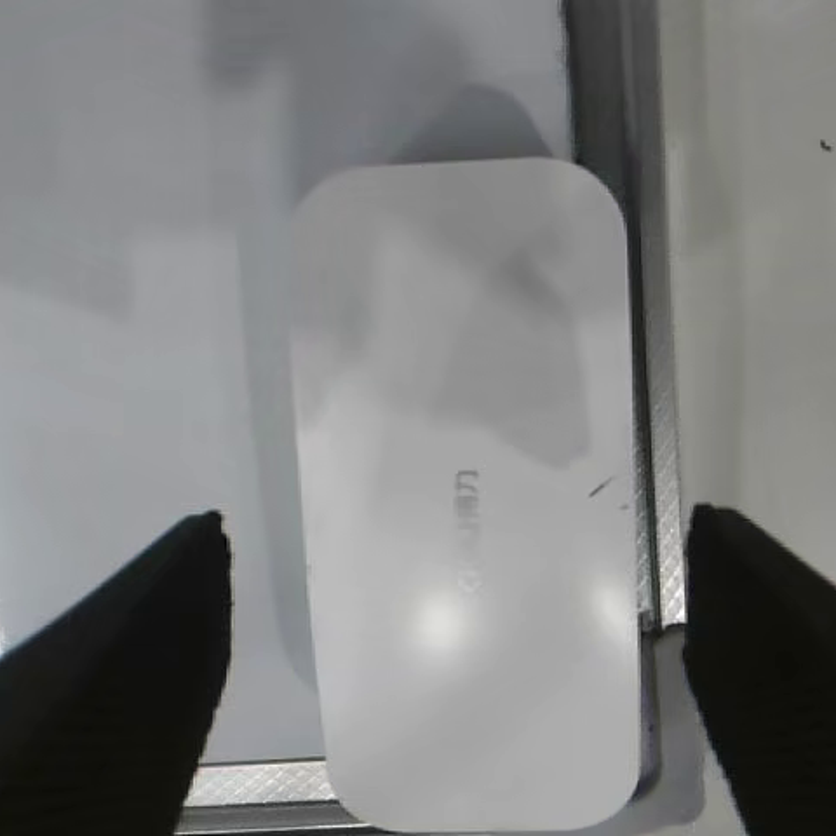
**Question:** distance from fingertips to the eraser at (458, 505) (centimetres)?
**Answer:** 3.1 centimeters

